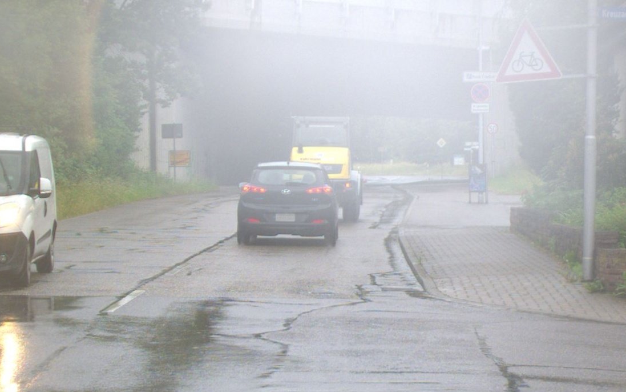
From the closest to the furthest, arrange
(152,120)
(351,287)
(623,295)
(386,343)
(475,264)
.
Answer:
(386,343) → (623,295) → (351,287) → (475,264) → (152,120)

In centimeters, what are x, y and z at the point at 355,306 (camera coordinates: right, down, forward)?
(43, 111, 1981)

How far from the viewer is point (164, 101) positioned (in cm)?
7442

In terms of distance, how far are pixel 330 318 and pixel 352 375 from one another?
4.41m

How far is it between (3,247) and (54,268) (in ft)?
10.9

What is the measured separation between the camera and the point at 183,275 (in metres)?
24.2

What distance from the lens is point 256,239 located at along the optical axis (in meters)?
33.4

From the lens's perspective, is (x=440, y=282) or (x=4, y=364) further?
(x=440, y=282)

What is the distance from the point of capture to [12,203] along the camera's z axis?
22155 mm

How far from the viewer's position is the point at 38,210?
72.7ft

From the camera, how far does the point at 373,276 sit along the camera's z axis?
83.3 ft

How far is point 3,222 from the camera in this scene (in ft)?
71.1

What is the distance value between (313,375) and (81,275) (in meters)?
10.8

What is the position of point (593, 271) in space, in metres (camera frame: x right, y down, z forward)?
(3.32, 0.88, 23.20)

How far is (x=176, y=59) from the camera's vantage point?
7772 centimetres

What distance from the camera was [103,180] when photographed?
181ft

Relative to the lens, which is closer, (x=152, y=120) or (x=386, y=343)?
(x=386, y=343)

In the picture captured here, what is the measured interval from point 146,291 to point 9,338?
5.83 feet

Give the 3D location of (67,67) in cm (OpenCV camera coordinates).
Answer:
(-688, -356, 5452)

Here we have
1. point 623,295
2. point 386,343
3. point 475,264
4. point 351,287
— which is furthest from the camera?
point 475,264

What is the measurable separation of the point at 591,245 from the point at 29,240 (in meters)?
7.42

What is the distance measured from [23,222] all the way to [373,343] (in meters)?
7.19

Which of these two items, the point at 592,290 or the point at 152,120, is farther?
the point at 152,120
